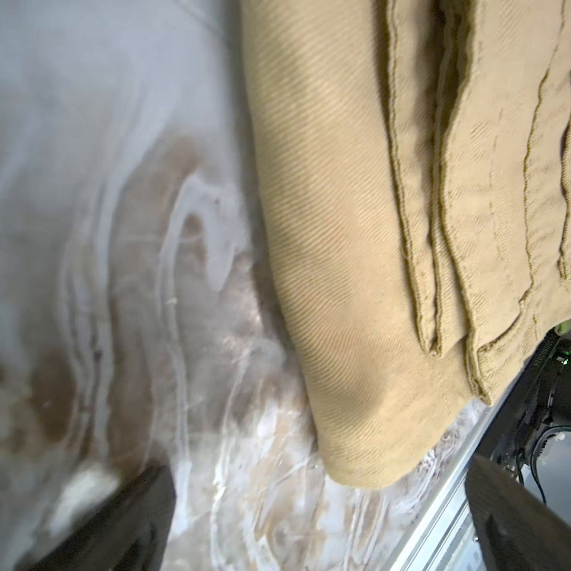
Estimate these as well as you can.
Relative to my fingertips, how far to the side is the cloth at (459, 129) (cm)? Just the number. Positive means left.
-4.5
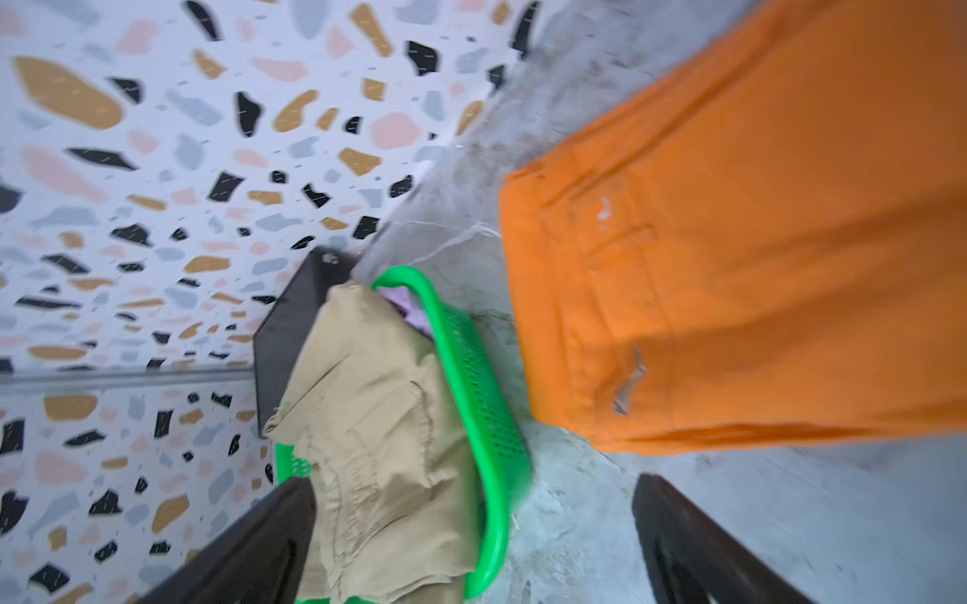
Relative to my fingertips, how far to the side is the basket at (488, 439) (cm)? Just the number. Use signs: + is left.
-0.7
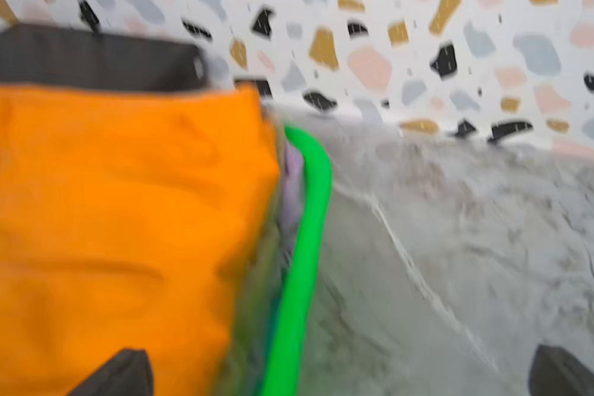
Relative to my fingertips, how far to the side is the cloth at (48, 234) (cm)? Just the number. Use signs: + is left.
+18.2
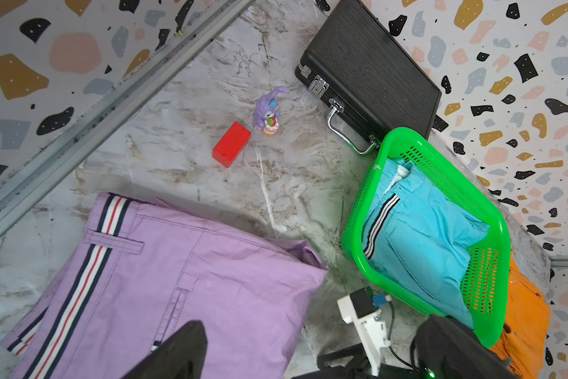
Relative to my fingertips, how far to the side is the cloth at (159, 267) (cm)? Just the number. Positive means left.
+18.6
